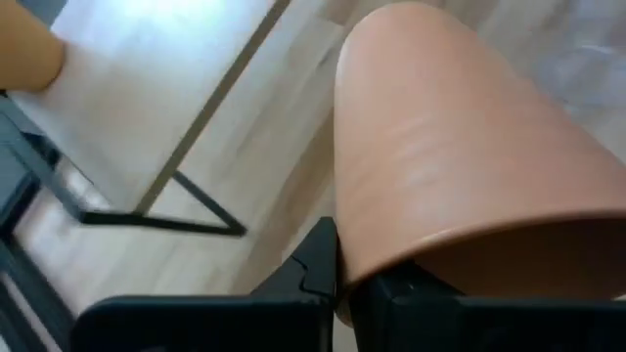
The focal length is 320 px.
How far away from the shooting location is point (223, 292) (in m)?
0.33

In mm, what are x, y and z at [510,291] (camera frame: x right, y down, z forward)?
(70, 40, 112)

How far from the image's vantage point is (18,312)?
15.41 inches

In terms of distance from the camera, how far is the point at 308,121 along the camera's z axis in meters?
0.34

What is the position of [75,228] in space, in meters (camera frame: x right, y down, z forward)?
(-0.319, 0.067, 0.418)

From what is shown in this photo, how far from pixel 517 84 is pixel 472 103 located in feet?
0.07

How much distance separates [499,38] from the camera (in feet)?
0.98

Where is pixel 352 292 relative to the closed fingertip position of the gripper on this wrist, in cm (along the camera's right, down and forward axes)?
(0.0, 1.1, -2.7)

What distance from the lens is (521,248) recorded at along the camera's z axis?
0.12m

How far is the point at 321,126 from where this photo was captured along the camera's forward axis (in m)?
0.34

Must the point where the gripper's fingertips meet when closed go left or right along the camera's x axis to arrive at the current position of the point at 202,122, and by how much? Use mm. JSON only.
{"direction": "left", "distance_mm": 77}

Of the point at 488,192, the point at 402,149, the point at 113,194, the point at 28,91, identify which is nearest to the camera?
the point at 488,192

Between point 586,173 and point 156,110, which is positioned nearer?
point 586,173

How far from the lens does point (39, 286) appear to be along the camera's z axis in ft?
1.33

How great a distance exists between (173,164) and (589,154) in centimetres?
18.9

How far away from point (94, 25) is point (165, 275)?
256 millimetres

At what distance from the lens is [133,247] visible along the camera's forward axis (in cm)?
38.0

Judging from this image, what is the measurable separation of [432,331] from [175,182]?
0.39 meters

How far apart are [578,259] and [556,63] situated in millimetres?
252

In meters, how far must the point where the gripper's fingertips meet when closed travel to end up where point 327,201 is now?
0.21

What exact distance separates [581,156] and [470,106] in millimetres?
27

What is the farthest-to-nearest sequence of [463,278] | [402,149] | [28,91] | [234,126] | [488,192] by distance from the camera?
[234,126], [28,91], [463,278], [402,149], [488,192]

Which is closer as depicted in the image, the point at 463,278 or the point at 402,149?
the point at 402,149

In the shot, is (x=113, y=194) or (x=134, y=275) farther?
(x=134, y=275)

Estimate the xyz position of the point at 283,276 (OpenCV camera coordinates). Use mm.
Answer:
(-7, 20, 65)

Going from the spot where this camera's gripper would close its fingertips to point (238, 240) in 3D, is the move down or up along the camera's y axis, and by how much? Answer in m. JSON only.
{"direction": "down", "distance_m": 0.047}

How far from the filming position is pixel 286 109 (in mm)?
353
